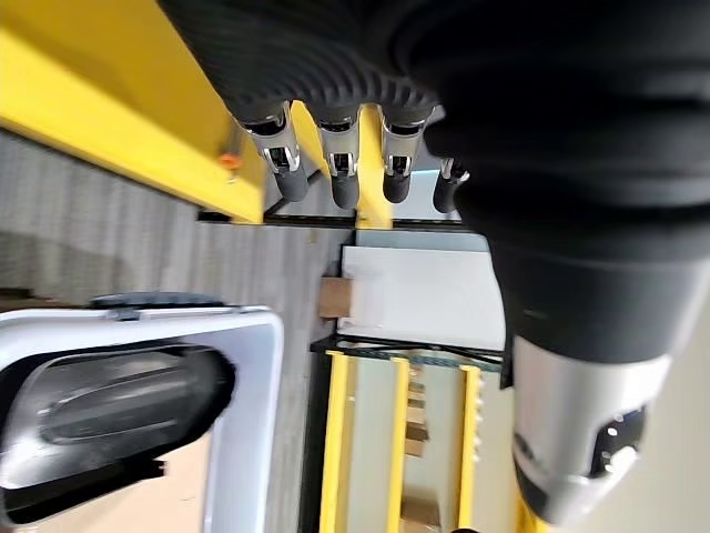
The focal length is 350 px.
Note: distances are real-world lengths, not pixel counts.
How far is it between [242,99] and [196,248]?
2.975ft

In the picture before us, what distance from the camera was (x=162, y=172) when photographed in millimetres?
611

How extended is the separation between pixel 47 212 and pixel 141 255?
0.622 feet

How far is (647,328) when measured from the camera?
2.08 inches

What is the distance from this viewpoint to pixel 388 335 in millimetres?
1934

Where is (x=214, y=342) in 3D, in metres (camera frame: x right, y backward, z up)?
(-0.187, -0.441, -0.071)

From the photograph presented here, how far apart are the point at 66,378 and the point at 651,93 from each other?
1.252 ft

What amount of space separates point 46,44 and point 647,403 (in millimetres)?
658

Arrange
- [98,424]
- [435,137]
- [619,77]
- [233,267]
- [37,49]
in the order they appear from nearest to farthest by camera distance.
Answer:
[619,77] < [435,137] < [98,424] < [37,49] < [233,267]

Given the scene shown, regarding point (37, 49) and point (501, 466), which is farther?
point (501, 466)

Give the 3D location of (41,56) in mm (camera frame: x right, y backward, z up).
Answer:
(-396, -422, 285)

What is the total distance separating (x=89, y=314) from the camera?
0.25 m

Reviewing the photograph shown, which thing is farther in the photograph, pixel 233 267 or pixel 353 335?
pixel 353 335

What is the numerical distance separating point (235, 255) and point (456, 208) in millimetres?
1075

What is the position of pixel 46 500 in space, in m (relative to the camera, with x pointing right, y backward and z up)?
(-0.246, -0.267, -0.166)

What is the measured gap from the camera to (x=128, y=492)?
35.7cm

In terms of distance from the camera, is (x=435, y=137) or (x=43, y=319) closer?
(x=435, y=137)

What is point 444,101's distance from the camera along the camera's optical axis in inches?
2.37

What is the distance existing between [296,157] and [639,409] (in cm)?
14.8

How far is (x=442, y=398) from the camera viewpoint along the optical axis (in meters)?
1.75

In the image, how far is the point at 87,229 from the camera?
64.1cm

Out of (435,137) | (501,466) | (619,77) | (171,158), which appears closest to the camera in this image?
(619,77)

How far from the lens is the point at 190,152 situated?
0.67 metres
